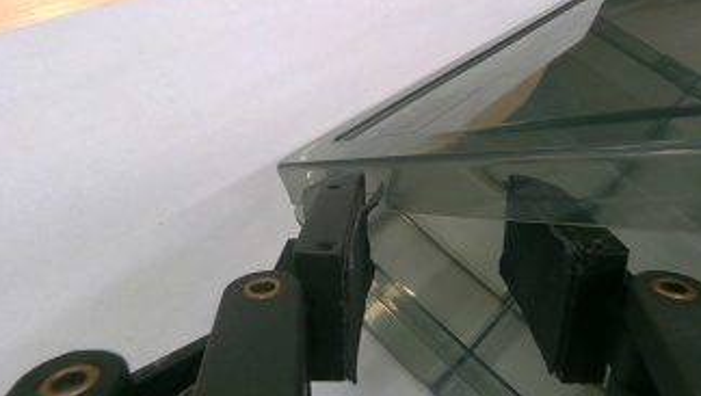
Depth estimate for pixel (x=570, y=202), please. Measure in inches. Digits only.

3.0

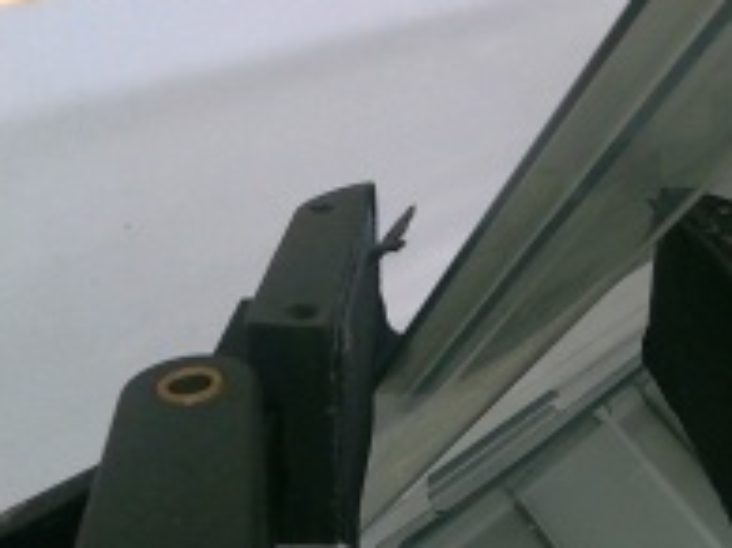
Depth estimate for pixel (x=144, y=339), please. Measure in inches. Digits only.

7.0

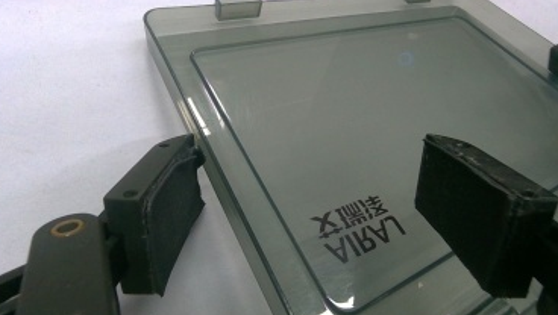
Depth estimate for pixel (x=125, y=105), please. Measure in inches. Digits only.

4.5

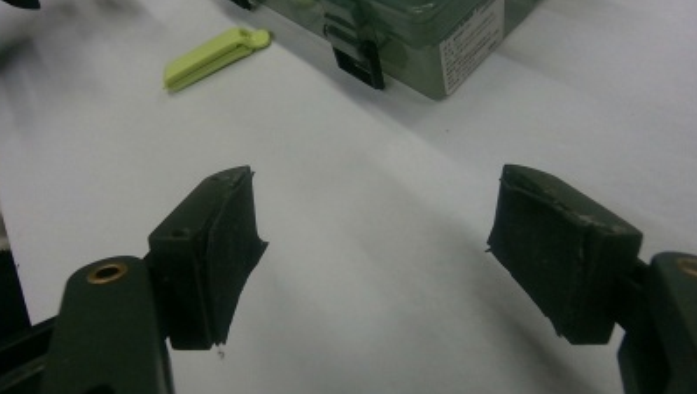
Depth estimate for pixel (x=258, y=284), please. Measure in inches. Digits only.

5.7

